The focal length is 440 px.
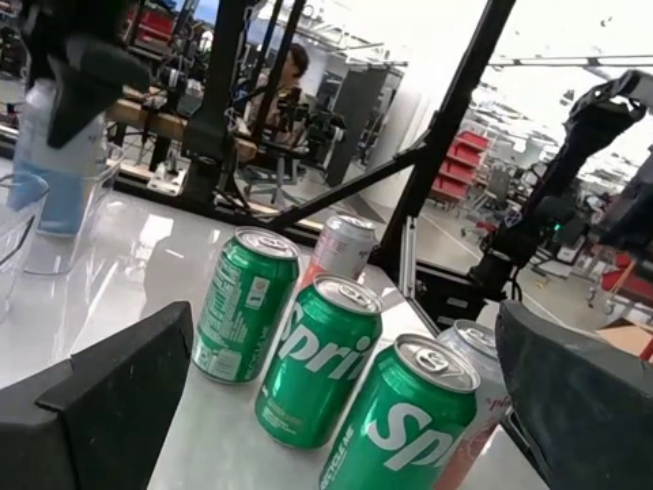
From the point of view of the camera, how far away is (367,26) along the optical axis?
440.9 cm

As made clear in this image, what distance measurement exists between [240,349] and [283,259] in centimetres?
8.2

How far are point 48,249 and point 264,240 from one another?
0.747 ft

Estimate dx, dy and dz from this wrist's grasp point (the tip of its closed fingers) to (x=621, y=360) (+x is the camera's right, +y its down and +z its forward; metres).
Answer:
(0.047, 0.000, -0.031)

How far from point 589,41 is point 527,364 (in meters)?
4.868

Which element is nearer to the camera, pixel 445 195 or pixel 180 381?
pixel 180 381

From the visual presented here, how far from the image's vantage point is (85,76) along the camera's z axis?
1.113 feet

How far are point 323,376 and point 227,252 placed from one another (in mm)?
119

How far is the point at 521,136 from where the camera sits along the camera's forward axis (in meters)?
4.449

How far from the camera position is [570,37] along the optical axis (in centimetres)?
406.5

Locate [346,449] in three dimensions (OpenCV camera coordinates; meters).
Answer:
(0.012, 0.129, 0.276)

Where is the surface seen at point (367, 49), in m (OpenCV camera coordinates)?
(0.415, -1.974, 4.488)

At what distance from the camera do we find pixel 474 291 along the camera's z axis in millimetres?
941

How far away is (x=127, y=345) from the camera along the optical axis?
79 millimetres

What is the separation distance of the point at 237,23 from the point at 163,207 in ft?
1.011

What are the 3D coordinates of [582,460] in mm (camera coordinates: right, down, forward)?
(45, 38, 79)

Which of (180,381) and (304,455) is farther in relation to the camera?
(304,455)

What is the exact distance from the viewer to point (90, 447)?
0.064m

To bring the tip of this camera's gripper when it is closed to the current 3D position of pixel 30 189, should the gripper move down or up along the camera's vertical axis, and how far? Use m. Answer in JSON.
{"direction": "up", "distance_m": 0.069}

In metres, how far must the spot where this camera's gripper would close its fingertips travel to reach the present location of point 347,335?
0.195

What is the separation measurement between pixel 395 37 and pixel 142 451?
4.869 m

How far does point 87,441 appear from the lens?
63mm

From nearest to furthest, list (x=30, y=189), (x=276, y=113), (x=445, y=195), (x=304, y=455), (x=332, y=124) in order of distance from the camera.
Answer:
1. (x=304, y=455)
2. (x=30, y=189)
3. (x=332, y=124)
4. (x=276, y=113)
5. (x=445, y=195)

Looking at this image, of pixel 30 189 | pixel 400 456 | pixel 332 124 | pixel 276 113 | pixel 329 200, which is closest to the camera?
pixel 400 456

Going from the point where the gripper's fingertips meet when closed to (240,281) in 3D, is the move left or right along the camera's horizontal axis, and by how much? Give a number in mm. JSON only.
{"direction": "left", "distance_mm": 71}

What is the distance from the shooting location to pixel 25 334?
33.6 cm

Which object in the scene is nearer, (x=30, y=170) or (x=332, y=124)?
(x=30, y=170)
